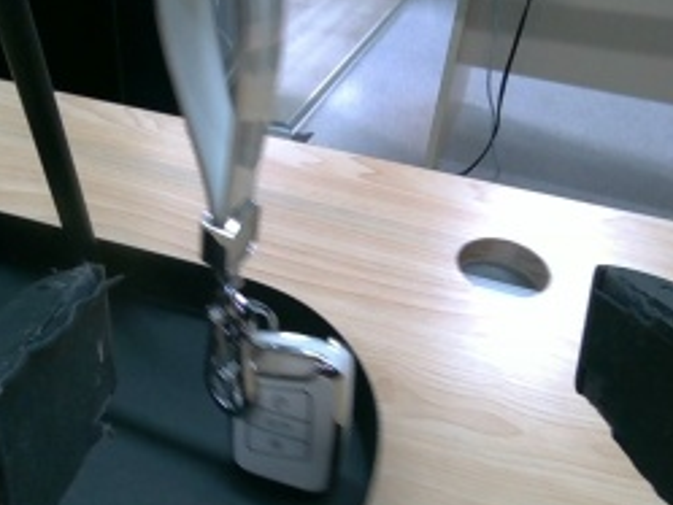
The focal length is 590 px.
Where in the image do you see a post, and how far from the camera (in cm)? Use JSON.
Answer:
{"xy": [36, 90], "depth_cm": 20.3}

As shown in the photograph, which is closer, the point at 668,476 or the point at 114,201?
the point at 668,476

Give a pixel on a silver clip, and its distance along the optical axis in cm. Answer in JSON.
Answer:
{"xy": [231, 238], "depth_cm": 15.7}

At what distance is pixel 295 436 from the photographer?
184mm

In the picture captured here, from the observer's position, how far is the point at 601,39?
1241 millimetres

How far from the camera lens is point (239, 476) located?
0.213 m

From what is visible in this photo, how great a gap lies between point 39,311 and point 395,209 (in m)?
0.294

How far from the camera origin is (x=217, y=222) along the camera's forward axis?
0.158m

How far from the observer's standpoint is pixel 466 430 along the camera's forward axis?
239 mm

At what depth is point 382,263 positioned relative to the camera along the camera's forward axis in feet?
1.042

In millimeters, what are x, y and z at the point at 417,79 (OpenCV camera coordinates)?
(284, -615, 2124)

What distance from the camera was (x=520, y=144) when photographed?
1.820 meters

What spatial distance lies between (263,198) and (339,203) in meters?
0.046

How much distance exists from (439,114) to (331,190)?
120.6cm

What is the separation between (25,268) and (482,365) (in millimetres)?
226

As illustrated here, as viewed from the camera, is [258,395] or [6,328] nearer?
[6,328]

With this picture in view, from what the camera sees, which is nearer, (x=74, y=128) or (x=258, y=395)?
(x=258, y=395)

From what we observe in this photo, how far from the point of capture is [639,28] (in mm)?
1211

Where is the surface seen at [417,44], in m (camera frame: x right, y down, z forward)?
(0.322, -0.839, 2.410)

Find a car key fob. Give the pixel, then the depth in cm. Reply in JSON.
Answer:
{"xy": [287, 409], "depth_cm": 17.9}
